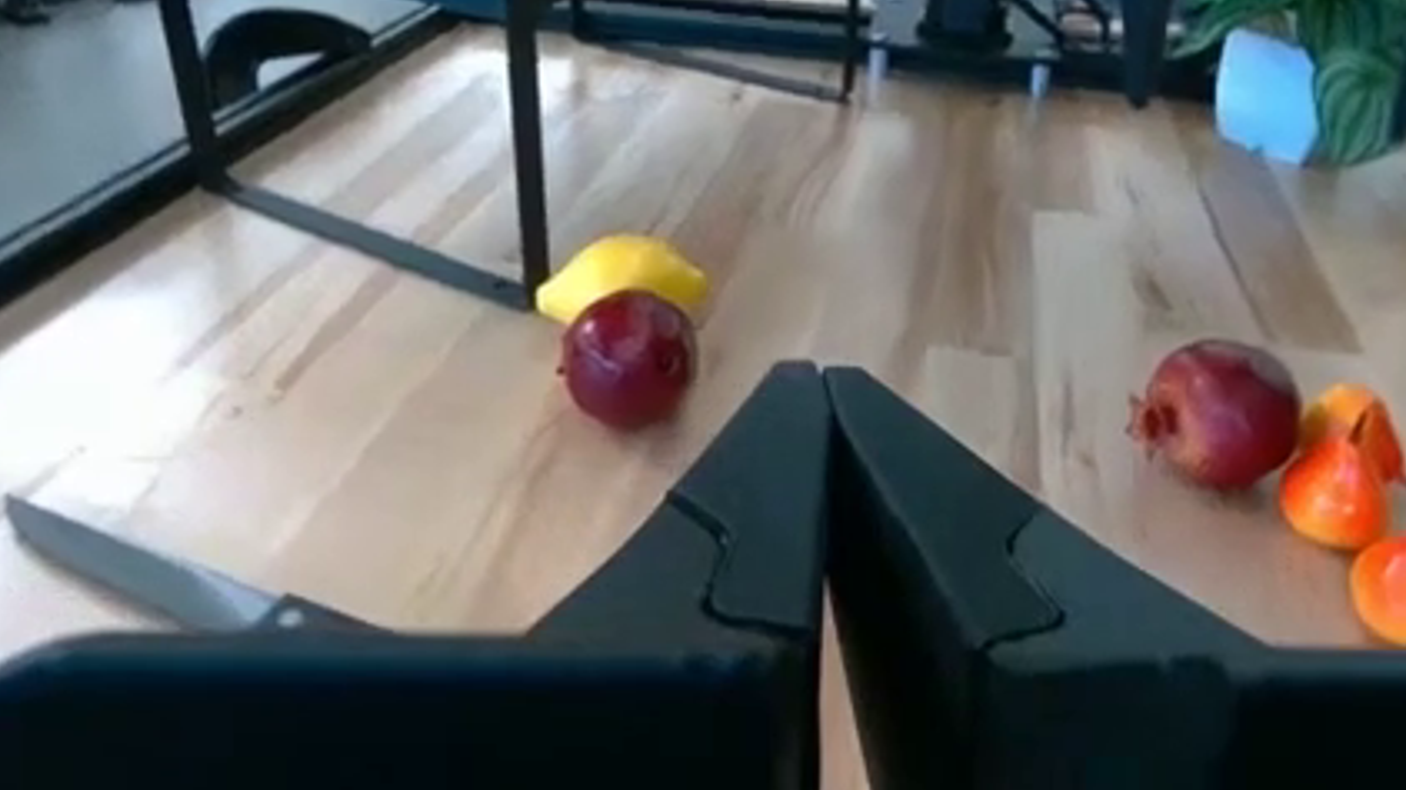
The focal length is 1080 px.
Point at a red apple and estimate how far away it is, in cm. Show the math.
Position in the image: (628, 368)
Opposite edges: (628, 291), (628, 428)
Span in the image = 428 - 291 = 137 px
True span ≈ 4.7 cm
Distance = focal length · true span / span in the image = 1080 · 4.7 / 137 = 37.1 cm
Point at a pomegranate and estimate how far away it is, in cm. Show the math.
Position in the image: (1221, 408)
Opposite edges: (1180, 469), (1266, 354)
Span in the image = √((1266 - 1180)² + (469 - 354)²) = 144 px
True span ≈ 4.8 cm
Distance = focal length · true span / span in the image = 1080 · 4.8 / 144 = 36.0 cm
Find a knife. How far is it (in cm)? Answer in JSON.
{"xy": [174, 588], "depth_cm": 30.1}
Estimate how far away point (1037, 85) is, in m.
0.73
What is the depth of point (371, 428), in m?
0.38
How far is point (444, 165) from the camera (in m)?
0.59
